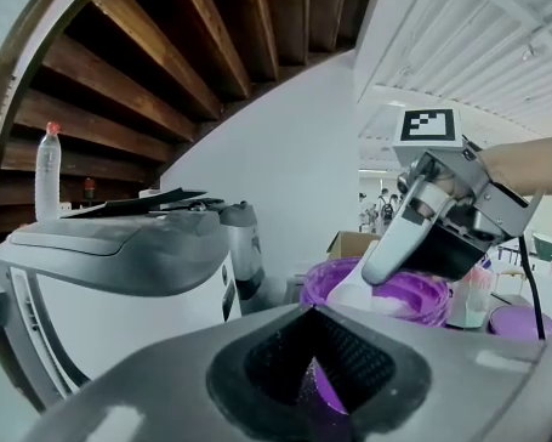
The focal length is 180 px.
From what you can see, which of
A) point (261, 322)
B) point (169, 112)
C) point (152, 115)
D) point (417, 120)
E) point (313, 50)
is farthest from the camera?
point (313, 50)

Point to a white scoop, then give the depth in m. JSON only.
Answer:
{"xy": [353, 290], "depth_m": 0.156}

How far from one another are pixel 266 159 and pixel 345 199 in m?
0.689

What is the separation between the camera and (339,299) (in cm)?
16.1

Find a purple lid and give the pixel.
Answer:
(527,321)

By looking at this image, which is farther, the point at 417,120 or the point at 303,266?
the point at 303,266

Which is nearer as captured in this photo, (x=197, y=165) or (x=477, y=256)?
(x=477, y=256)

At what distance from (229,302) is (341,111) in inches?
59.31

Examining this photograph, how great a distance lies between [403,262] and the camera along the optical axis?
127mm

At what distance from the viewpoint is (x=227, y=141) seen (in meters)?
1.377

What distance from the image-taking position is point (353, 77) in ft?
3.989

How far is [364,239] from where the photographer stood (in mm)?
895

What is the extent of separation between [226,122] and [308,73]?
78.1cm

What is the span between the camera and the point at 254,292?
103.8cm

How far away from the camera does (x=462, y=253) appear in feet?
0.372

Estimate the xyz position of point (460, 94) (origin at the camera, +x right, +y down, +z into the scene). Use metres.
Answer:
(2.327, -1.684, 1.335)

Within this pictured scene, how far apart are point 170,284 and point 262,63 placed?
1.407 metres

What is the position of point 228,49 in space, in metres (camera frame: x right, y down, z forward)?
(-0.311, -0.962, 0.811)

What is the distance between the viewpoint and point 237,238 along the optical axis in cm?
95.3
